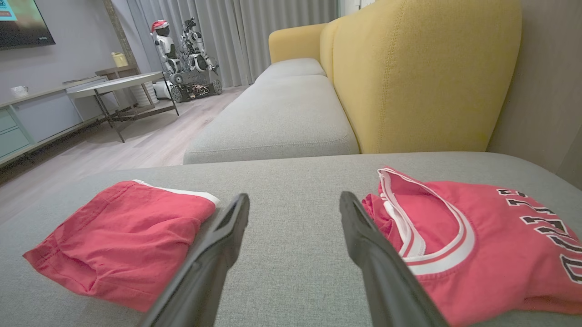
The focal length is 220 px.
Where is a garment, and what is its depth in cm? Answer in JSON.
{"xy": [123, 243], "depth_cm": 24.0}
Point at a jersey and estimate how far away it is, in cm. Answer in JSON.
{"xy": [477, 254], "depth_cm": 20.9}
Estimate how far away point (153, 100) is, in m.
3.085
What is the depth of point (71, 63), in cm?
228.6
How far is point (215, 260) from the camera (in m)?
0.073
